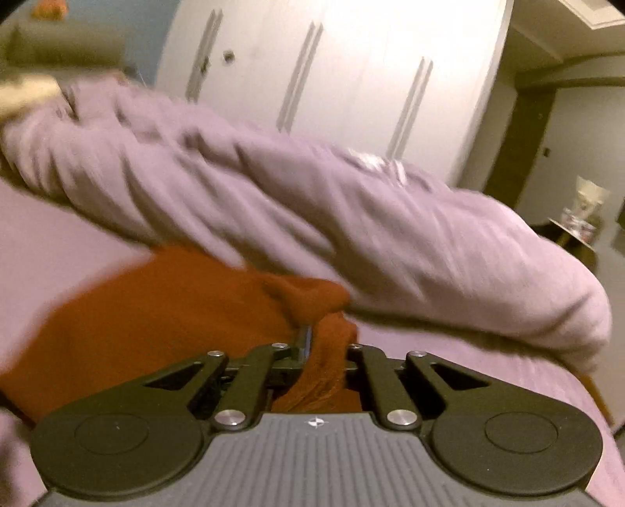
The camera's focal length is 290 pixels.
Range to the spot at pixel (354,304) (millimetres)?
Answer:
341
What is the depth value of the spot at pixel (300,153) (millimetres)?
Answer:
374
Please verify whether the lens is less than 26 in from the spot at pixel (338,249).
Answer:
Yes.
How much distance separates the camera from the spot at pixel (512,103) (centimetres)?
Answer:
267.6
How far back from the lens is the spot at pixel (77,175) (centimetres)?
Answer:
33.7
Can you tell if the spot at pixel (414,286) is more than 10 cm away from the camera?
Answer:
Yes.
